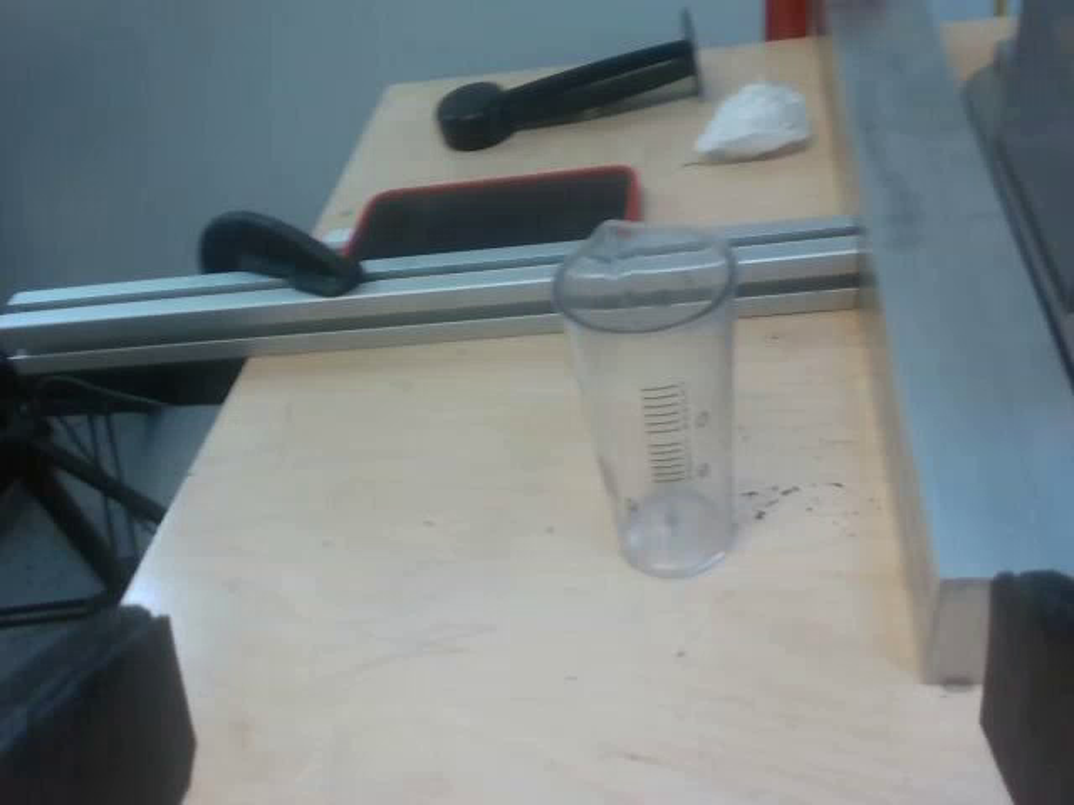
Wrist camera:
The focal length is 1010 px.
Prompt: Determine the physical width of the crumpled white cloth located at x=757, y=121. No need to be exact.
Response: roughly 4 cm

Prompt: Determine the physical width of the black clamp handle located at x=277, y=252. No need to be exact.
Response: roughly 3 cm

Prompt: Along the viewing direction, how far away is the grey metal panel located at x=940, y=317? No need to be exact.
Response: roughly 35 cm

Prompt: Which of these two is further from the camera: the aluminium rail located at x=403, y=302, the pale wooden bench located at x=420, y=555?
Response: the aluminium rail

